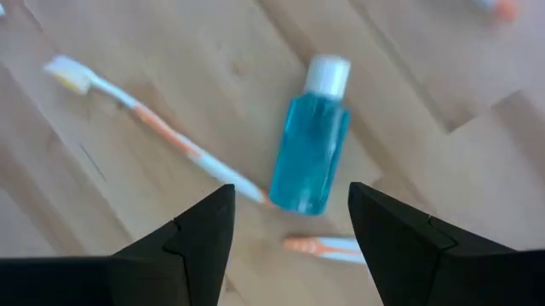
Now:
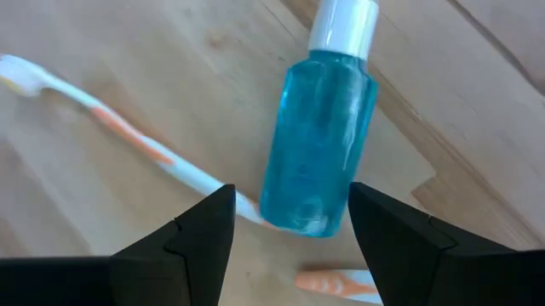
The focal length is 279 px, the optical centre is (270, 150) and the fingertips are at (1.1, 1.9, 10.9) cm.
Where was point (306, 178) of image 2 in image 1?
[301, 175]
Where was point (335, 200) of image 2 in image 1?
[322, 191]
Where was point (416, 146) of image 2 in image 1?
[372, 156]
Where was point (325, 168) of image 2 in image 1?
[315, 170]
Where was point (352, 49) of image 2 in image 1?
[334, 92]
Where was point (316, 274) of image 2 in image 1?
[299, 240]
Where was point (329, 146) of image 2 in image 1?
[318, 155]
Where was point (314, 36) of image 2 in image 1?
[312, 79]
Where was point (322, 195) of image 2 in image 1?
[312, 187]
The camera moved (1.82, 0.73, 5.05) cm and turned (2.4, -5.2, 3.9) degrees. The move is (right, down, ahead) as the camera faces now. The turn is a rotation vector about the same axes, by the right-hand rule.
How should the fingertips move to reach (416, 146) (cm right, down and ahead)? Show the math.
In image 1: (372, 156)
Lens distortion: small
With the camera's turn undone = (372, 156) rotated by (-2.4, 5.2, -3.9) degrees = (403, 160)
Parallax in y = 160 − 146 = 14 px
Pixels from centre = 160 − 150 = 10 px
Depth = (focal length × move down − pixels from centre × move ahead) / parallax = (279 × 0.73 − 10 × 5.05) / 14 = (203.67 − 50.5) / 14 = 153.17 / 14 = 10.9 cm
Right of the camera = (x − centre x) × depth / focal length = (416 − 270) × 10.9 / 279 = 5.7 cm
Down from the camera = (y − centre y) × depth / focal length = (146 − 150) × 10.9 / 279 = -0.2 cm
Offset = (right, down, depth) − fingertips = (5.7, -0.2, 10.9) − (1.1, 1.9, 10.9) = (4.6, -2.1, 0.0) cm
Between the fingers? no
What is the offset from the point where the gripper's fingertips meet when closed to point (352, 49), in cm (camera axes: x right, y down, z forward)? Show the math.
In image 1: (334, 92)
Lens distortion: small
With the camera's turn undone = (334, 92) rotated by (-2.4, 5.2, -3.9) degrees = (357, 98)
Parallax in y = 98 − 49 = 49 px
Pixels from centre = 98 − 150 = -52 px
Depth = (focal length × move down − pixels from centre × move ahead) / parallax = (279 × 0.73 − (-52) × 5.05) / 49 = (203.67 − (-262.6)) / 49 = 466.27 / 49 = 9.5 cm
Right of the camera = (x − centre x) × depth / focal length = (352 − 270) × 9.5 / 279 = 2.8 cm
Down from the camera = (y − centre y) × depth / focal length = (49 − 150) × 9.5 / 279 = -3.4 cm
Offset = (right, down, depth) − fingertips = (2.8, -3.4, 9.5) − (1.1, 1.9, 10.9) = (1.7, -5.3, -1.4) cm
Between the fingers? no
